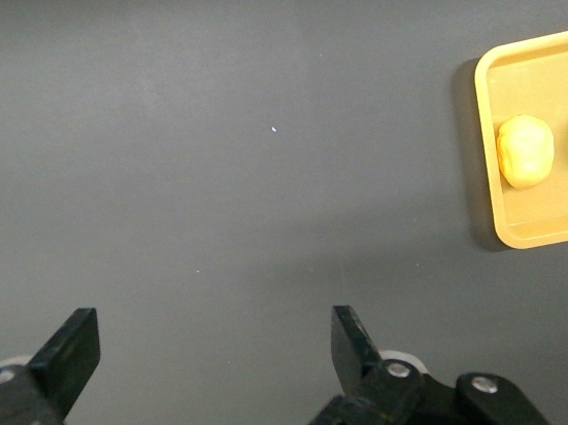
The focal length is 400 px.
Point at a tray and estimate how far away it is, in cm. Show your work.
Position in the image: (521, 77)
Edge pixels: (521, 41), (521, 247)
Apparent size = 247 - 41 = 206 px
Actual size ≈ 26.2 cm
Depth = focal length * actual size / apparent size = 400 * 26.2 / 206 = 50.9 cm
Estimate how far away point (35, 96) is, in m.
0.542
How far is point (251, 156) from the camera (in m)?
0.542
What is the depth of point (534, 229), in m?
0.528
